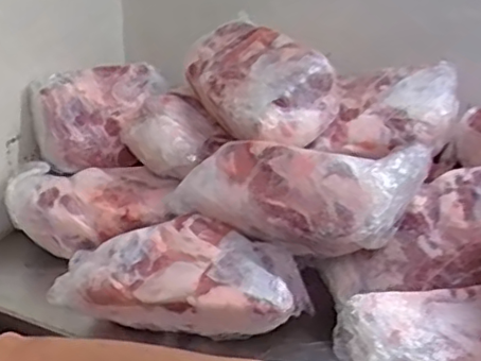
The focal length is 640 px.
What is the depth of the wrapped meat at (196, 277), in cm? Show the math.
Edge pixels: (58, 277), (313, 311)
Real size ≈ 42.4 cm
Size in the image = √((313 - 58)² + (311 - 277)²) = 257 px
Depth = focal length × real size / size in the image = 640 × 42.4 / 257 = 105.6 cm
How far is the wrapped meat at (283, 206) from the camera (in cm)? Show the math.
Edge pixels: (168, 196), (410, 201)
Real size ≈ 40.7 cm
Size in the image = √((410 - 168)² + (201 - 196)²) = 242 px
Depth = focal length × real size / size in the image = 640 × 40.7 / 242 = 107.6 cm
